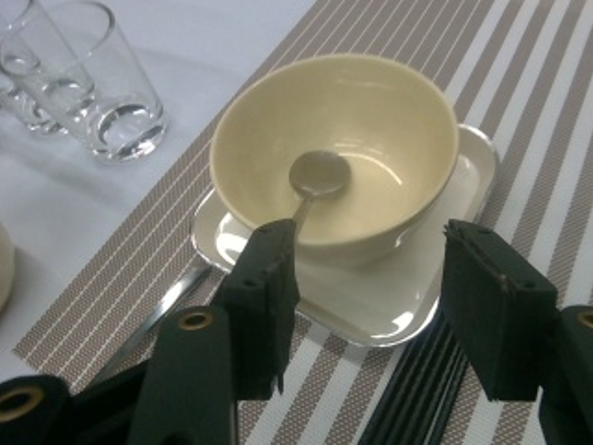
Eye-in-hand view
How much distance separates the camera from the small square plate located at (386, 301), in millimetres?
Roughly 215 millimetres from the viewpoint.
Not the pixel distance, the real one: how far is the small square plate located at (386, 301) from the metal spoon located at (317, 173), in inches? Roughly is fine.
Straight line: 3 inches.
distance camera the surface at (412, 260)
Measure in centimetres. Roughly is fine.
It's about 22 centimetres away.
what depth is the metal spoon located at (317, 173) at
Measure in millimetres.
I'd say 236 millimetres.
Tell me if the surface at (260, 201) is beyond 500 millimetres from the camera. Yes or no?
No.
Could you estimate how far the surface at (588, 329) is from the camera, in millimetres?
62 millimetres.
